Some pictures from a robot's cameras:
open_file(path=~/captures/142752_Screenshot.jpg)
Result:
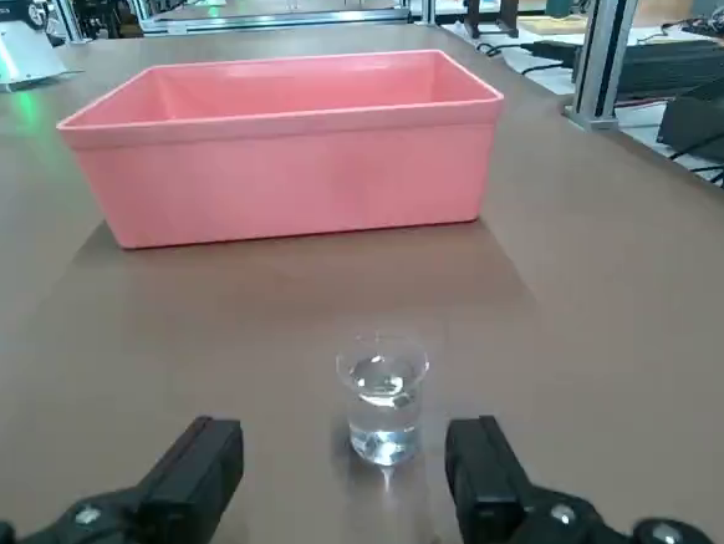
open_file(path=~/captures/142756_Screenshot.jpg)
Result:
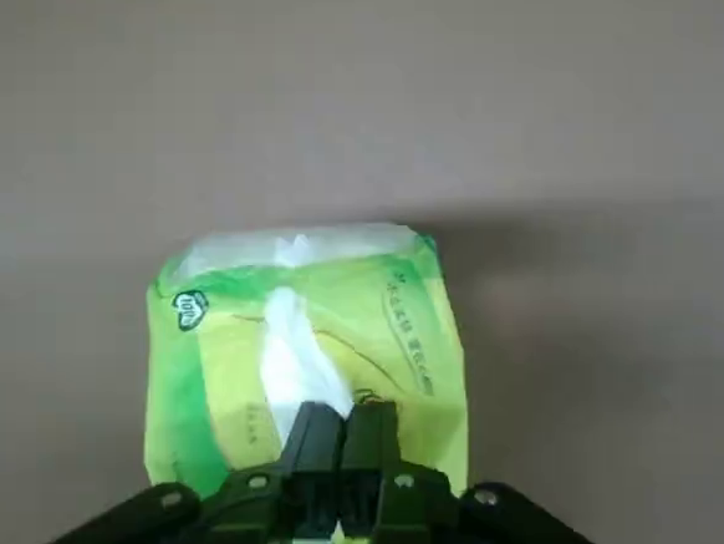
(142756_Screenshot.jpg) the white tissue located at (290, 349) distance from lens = 16.0 cm
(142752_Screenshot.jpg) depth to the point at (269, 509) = 20.1 cm
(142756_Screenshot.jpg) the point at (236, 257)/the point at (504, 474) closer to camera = the point at (236, 257)
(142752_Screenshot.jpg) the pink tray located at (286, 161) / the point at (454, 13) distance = 210.8 cm
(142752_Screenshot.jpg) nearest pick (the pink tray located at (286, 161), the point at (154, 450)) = the point at (154, 450)
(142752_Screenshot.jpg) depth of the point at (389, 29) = 150.6 cm
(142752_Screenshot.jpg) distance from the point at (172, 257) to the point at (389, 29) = 137.0 cm
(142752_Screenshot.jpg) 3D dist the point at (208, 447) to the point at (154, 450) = 12.9 cm
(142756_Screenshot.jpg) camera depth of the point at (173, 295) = 16.7 cm
